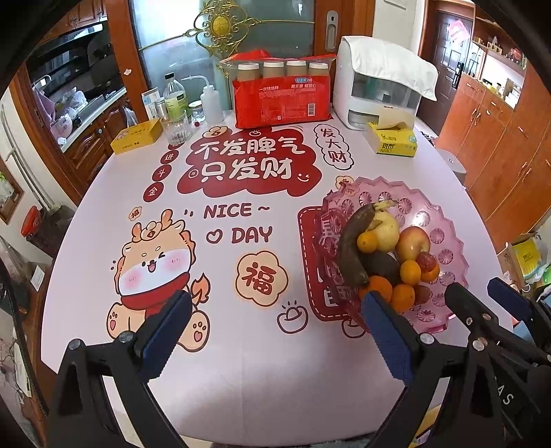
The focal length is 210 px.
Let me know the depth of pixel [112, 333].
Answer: It's about 0.259 m away.
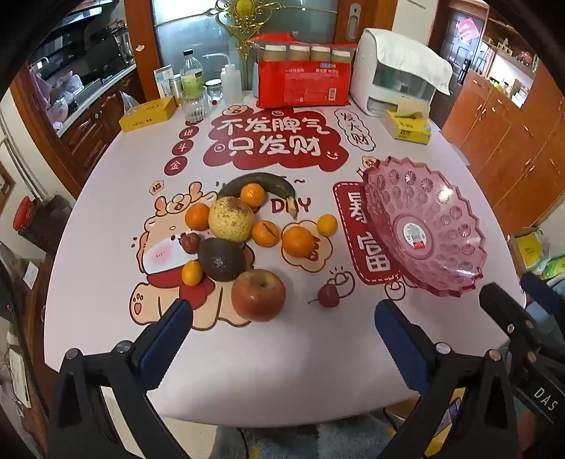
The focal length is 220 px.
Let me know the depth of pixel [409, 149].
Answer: It's about 0.493 m away.
